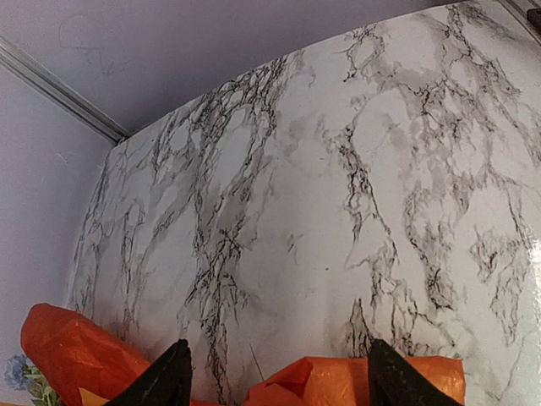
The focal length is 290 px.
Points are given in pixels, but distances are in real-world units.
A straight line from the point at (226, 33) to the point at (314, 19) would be 13.3 centimetres long.
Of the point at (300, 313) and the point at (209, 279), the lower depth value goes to the point at (300, 313).
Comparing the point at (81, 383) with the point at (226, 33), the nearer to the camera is the point at (81, 383).
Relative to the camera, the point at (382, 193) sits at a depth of 19.2 centimetres.
